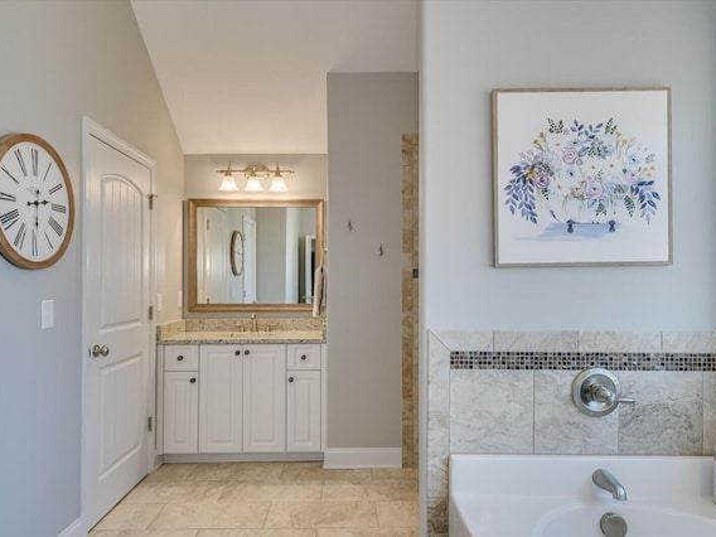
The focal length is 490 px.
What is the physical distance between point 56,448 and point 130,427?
78cm

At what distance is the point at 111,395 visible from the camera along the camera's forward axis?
278 centimetres

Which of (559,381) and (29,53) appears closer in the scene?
(559,381)

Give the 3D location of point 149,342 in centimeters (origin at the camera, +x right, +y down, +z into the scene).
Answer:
(-141, 50, 329)

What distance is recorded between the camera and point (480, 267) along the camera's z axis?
1.73 m

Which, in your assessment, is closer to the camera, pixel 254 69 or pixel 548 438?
pixel 548 438

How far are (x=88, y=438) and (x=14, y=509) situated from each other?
572 mm

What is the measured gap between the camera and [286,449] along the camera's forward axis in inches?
136

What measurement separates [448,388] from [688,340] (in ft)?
2.85

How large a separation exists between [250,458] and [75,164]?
7.39 feet

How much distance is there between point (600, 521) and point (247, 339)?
2451 mm

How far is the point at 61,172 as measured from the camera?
2283 millimetres

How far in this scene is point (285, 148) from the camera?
158 inches

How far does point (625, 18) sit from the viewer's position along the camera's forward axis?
1.74 m

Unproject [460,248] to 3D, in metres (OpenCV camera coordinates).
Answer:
(0.37, -0.07, 1.73)

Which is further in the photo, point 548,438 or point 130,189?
point 130,189

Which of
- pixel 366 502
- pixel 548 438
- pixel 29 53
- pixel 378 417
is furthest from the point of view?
pixel 378 417

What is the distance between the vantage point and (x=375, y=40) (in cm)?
327

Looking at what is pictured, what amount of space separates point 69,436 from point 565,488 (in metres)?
2.22

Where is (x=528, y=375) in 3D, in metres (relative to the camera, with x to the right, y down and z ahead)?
(0.61, 0.38, 1.72)

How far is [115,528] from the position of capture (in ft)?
8.40

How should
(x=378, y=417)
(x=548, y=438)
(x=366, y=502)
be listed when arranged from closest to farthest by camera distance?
(x=548, y=438), (x=366, y=502), (x=378, y=417)

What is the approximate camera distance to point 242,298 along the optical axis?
3989 mm
